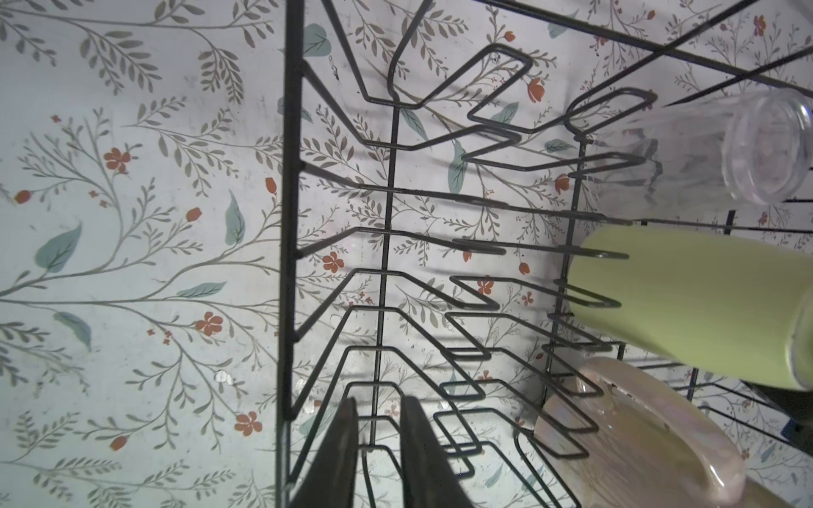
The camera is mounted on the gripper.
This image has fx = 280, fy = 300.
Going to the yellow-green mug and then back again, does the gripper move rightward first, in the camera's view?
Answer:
yes
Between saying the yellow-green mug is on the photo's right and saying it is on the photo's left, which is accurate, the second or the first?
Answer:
the first
